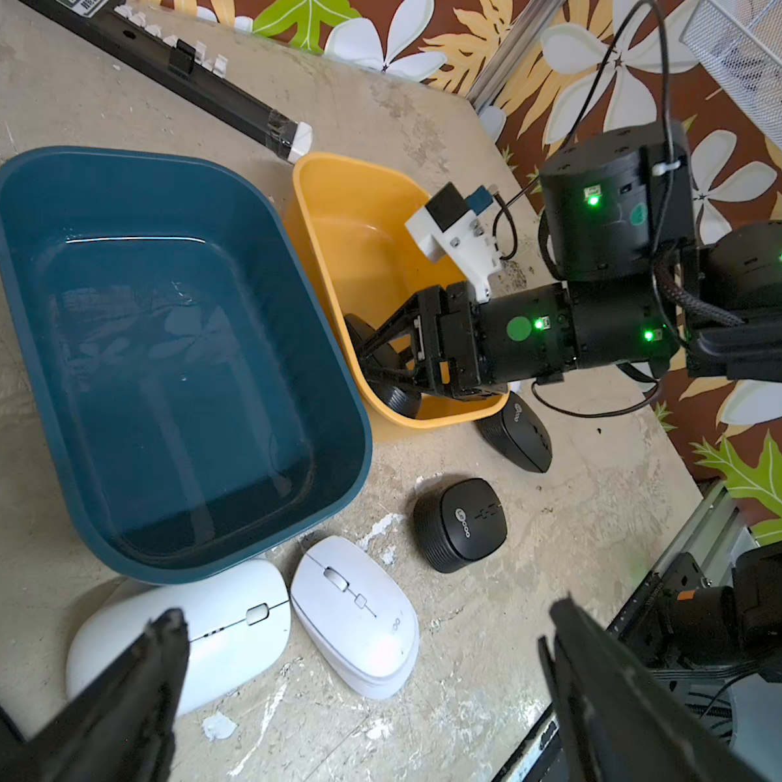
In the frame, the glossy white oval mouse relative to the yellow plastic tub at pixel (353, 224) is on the left.
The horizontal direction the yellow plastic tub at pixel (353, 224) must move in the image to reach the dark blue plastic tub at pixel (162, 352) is left.
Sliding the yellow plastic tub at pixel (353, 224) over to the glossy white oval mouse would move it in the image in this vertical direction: down.
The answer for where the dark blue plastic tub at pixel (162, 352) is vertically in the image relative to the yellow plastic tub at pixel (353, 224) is down.
